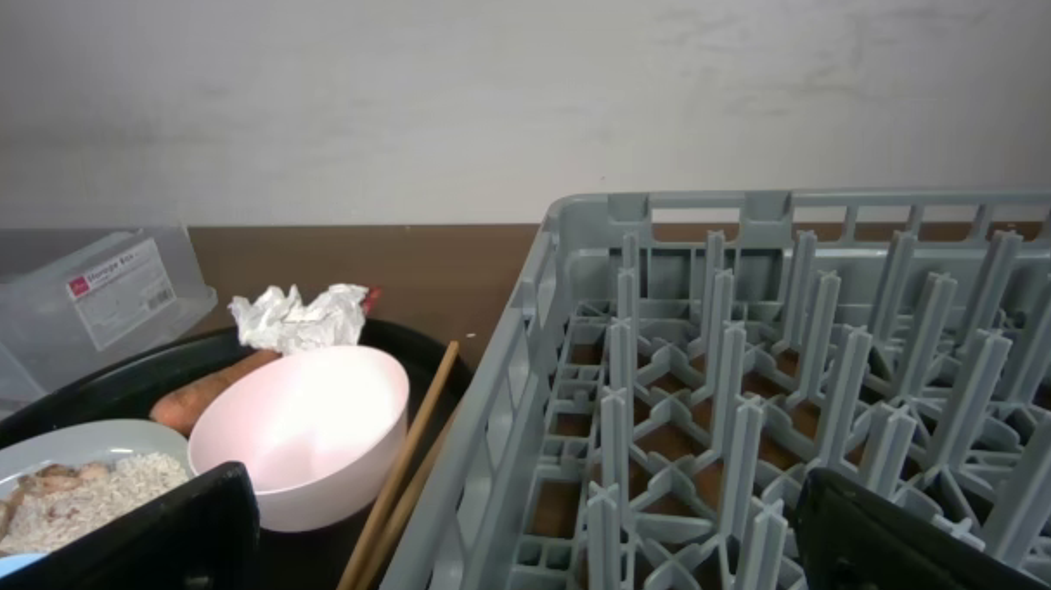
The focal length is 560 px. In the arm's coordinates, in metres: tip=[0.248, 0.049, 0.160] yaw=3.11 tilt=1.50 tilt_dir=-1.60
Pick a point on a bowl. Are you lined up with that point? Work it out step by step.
Bowl: at (309, 419)
Spot straight below the gripper: below the picture
Gap right in the picture: about -0.152 m
Gap up in the picture: about 0.207 m
Picture right, in the arm's axes = (cos(yaw), sin(yaw)) = (cos(3.11), sin(3.11)) = (-1.000, 0.032)
Picture up, in the arm's axes = (-sin(yaw), cos(yaw)) = (-0.032, -1.000)
Move = gap right * picture right + gap up * picture up = -0.152 * (-1.000, 0.032) + 0.207 * (-0.032, -1.000) = (0.145, -0.212) m
Goal = tip + move = (0.248, 0.049) + (0.145, -0.212) = (0.393, -0.163) m
Length of the move = sqrt(0.145^2 + (-0.212)^2) = 0.257 m
Lined up (within 0.02 m)? 0.257 >= 0.02, so no
